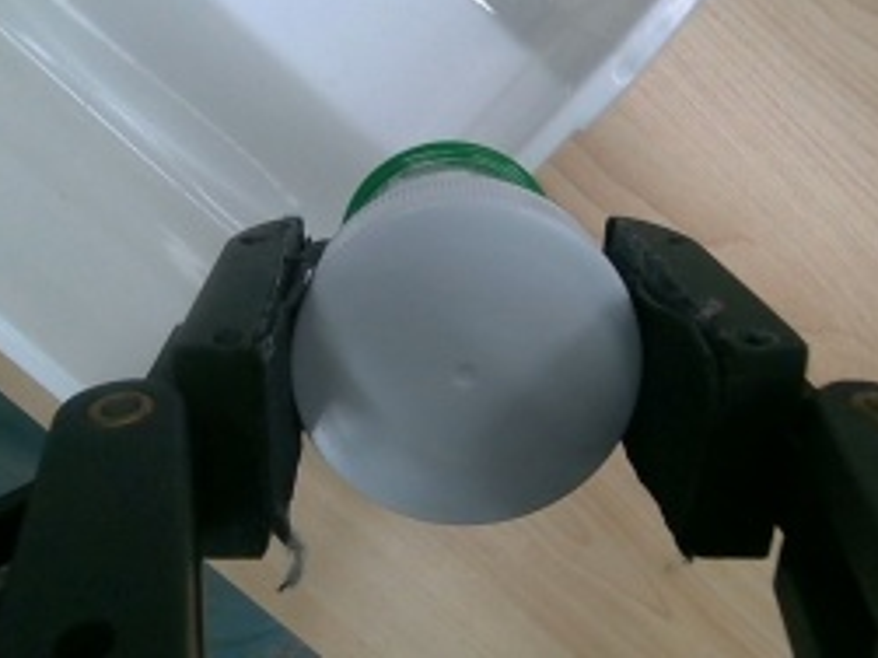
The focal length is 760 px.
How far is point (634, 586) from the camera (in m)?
0.32
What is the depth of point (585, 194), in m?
0.28
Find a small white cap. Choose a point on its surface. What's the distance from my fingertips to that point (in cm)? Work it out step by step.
Where the fingertips would meet: pixel (454, 281), depth ≈ 11.2 cm
Small white cap: pixel (463, 337), depth ≈ 8.4 cm
Ahead = object depth - fingertip depth = 8.4 - 11.2 = -2.8 cm
Right of the fingertips ≈ -0.1 cm
Down from the fingertips ≈ 0.5 cm
Distance = sqrt(ahead^2 + right^2 + down^2) = sqrt((-2.8)^2 + (-0.1)^2 + 0.5^2) = 2.8 cm
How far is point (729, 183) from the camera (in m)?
0.28
